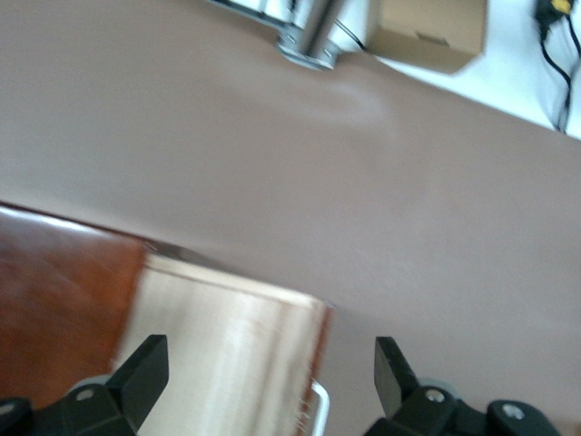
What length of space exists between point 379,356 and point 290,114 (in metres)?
0.425

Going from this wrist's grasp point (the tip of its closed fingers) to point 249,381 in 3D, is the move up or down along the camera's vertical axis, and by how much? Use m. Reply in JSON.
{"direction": "down", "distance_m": 0.096}

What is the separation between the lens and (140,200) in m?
0.455

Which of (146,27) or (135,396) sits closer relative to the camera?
(135,396)

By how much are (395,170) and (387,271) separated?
0.501ft

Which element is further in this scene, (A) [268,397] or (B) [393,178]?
(B) [393,178]

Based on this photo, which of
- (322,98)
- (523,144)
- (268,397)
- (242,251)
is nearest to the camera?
(268,397)

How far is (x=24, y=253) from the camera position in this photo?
0.235 metres

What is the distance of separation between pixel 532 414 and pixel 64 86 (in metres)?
0.556

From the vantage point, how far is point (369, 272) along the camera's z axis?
509 mm

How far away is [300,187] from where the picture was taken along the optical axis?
19.74 inches

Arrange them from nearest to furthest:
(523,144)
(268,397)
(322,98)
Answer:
(268,397) < (322,98) < (523,144)

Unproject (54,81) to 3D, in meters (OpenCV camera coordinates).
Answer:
(-0.307, -0.181, 0.449)

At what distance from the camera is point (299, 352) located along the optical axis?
31.0cm

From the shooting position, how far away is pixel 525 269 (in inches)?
22.15

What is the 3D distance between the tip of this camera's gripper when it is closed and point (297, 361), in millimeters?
157

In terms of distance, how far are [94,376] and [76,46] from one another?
430 millimetres

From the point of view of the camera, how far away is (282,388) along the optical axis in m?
0.314

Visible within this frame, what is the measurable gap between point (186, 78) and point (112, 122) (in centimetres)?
11.5

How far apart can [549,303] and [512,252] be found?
10.4 cm

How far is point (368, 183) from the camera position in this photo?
52.3 centimetres

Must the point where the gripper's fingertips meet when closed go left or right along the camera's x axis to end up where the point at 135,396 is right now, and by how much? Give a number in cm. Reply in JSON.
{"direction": "left", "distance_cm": 4.4}

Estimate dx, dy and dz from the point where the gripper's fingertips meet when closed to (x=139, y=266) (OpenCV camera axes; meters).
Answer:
(-0.102, -0.030, 0.090)

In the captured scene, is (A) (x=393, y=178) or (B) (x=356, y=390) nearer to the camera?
(B) (x=356, y=390)

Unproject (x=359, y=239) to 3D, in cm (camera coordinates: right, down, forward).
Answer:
(9.7, 2.5, 51.1)

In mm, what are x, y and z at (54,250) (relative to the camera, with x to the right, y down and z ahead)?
(-164, 19, 239)

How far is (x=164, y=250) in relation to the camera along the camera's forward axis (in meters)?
0.455
